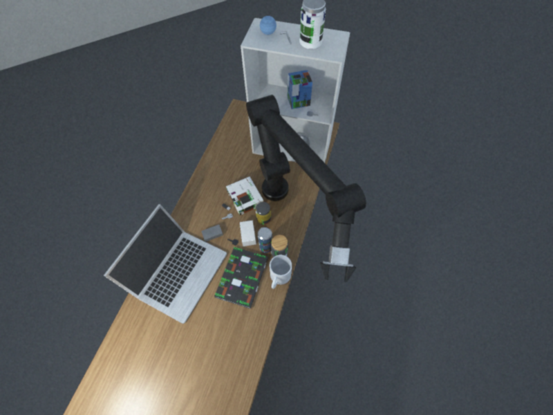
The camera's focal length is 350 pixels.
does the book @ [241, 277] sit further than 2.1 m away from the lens no
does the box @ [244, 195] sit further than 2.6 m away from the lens no
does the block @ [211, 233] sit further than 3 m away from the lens no
